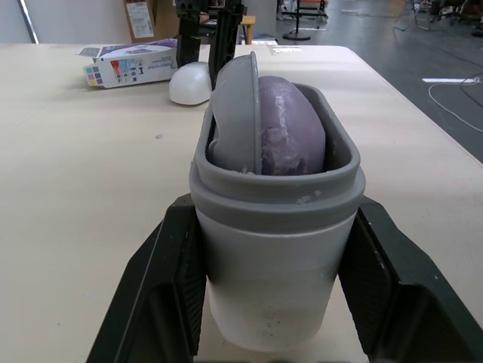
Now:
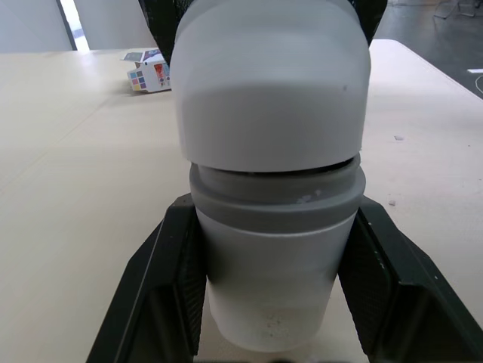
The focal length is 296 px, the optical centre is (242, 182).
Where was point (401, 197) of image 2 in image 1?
hidden
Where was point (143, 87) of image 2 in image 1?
[100, 82]
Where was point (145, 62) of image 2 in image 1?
[101, 58]
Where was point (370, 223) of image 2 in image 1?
on the gripper
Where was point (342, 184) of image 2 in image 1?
on the gripper
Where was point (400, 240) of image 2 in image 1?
on the gripper
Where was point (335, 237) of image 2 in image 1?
on the gripper
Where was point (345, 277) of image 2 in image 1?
on the gripper
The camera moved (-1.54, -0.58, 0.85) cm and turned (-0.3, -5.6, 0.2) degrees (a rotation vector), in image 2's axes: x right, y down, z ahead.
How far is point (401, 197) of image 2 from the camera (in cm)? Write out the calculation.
Same point in image 1: hidden, so can't triangulate
Estimated depth ≈ 17.8 cm
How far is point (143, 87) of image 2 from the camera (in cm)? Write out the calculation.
Same point in image 1: (100, 82)
Lens distortion: small
Corrected for the turn = (100, 82) rotated by (0.3, 5.6, -0.2) degrees = (134, 85)
Shift in x = 134 - 143 = -9 px, too small to triangulate
Estimated depth ≈ 33.4 cm
